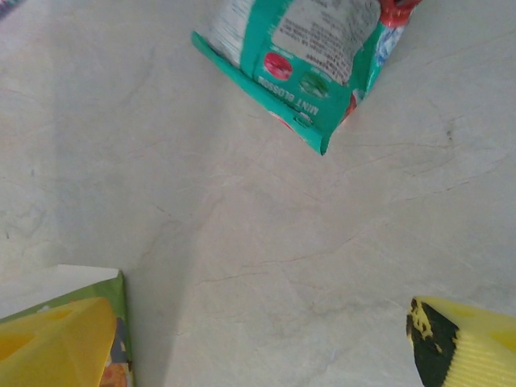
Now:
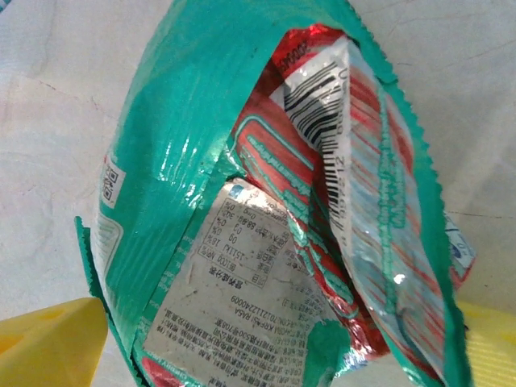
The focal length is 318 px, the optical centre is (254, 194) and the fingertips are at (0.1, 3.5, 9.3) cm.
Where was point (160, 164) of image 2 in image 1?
out of view
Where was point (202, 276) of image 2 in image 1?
[306, 0]
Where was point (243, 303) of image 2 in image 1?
[327, 15]
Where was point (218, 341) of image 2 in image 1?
[312, 34]
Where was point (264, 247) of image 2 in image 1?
out of view
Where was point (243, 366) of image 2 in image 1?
[324, 48]
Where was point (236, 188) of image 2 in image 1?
out of view
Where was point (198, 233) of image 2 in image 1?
out of view
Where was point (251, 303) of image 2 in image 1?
[331, 15]
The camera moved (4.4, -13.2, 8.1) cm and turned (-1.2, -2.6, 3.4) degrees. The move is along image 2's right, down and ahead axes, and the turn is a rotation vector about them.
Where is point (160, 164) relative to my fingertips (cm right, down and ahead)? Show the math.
Same point in image 1: out of view, so can't triangulate
Estimated depth ≈ 7.4 cm
Right of the camera = (x − centre x) × depth ÷ focal length = (160 − 254) × 7.4 ÷ 318 = -2.2 cm
Down from the camera = (y − centre y) × depth ÷ focal length = (164 − 194) × 7.4 ÷ 318 = -0.7 cm
Offset = (right, down, depth) − fingertips = (-2.2, -0.7, 7.4) − (0.1, 3.5, 9.3) = (-2.3, -4.2, -1.9) cm
Would the fingertips close on that exact spot? no
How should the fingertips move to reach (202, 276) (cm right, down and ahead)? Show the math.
Same point in image 1: (306, 0)
Lens distortion: small
With the camera's turn undone = (306, 0) rotated by (1.2, 2.6, -3.4) degrees = (310, -14)
Disparity in y = -14 − 276 = -290 px
Pixels from centre = -14 − 194 = -208 px
Depth = (focal length × move down − pixels from centre × move ahead) ÷ disparity = (318 × (-13.2) − (-208) × 8.1) ÷ (-290) = (-4197.6 − (-1684.8)) ÷ (-290) = -2512.8 ÷ (-290) = 8.7 cm
Right of the camera = (x − centre x) × depth ÷ focal length = (202 − 254) × 8.7 ÷ 318 = -1.4 cm
Down from the camera = (y − centre y) × depth ÷ focal length = (276 − 194) × 8.7 ÷ 318 = 2.2 cm
Offset = (right, down, depth) − fingertips = (-1.4, 2.2, 8.7) − (0.1, 3.5, 9.3) = (-1.5, -1.3, -0.6) cm
Would the fingertips close on that exact spot? maybe
